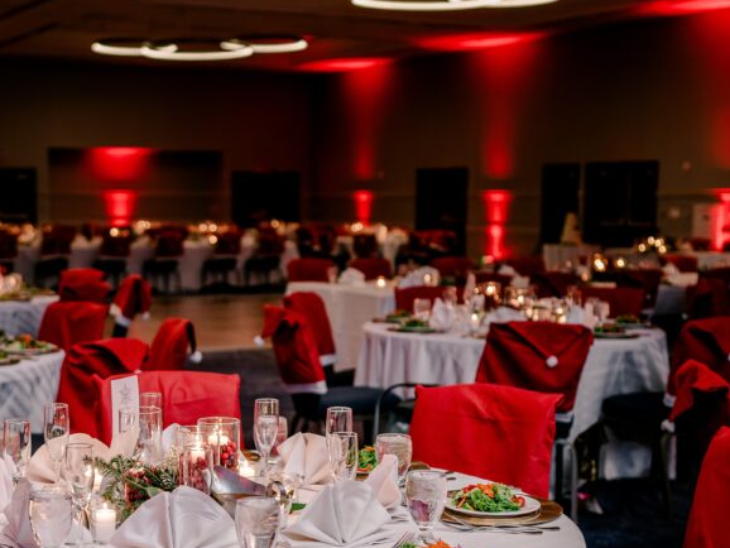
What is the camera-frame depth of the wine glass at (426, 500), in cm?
252.1
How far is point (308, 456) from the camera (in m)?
3.119
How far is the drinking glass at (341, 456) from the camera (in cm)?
286.7
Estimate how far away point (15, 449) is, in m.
2.926
